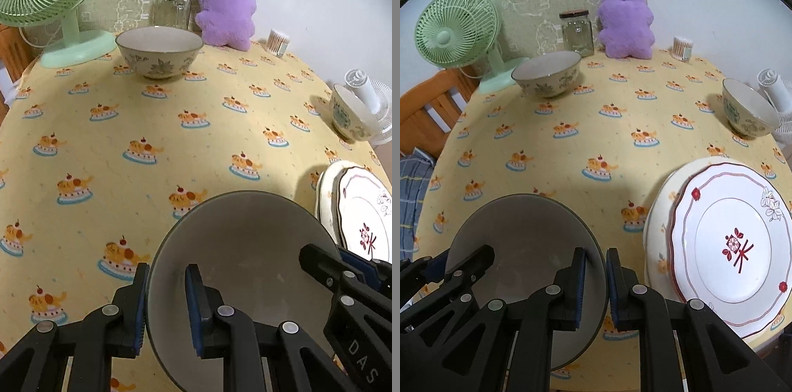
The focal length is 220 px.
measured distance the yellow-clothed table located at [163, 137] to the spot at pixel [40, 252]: 7 inches
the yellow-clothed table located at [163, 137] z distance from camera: 9 inches
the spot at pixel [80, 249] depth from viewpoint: 6 inches
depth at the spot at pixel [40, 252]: 6 inches
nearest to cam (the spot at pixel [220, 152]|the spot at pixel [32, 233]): the spot at pixel [32, 233]
